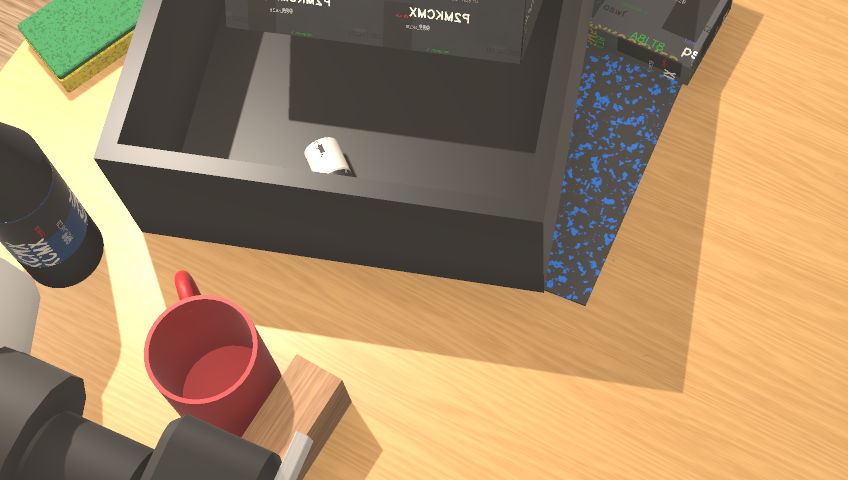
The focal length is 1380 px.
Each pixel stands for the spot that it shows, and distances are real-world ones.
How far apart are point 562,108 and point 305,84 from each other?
9.59 inches

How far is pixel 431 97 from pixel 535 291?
17.5 cm

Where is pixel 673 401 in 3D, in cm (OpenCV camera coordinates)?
(16.9, 11.0, 93.4)

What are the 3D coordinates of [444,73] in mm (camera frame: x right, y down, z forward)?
(16, -127, 1049)

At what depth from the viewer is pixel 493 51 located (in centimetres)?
94.2

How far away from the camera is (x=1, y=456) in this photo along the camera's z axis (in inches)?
21.78

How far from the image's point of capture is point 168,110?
100.0cm

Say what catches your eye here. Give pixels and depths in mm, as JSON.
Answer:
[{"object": "mug", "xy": [209, 359], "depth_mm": 970}]

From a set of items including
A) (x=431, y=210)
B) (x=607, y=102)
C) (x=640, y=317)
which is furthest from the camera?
(x=607, y=102)

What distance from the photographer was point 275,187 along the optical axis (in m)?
0.896

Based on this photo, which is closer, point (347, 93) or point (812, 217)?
point (812, 217)

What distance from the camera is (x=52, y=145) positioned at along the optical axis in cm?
105.6

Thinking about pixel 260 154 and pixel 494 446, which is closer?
pixel 494 446

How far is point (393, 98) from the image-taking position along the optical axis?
3.426 feet

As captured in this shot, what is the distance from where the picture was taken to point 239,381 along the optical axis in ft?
2.840

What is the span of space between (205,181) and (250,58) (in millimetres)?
190

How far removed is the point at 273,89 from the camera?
1.056 metres

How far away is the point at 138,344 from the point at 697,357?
0.393 m
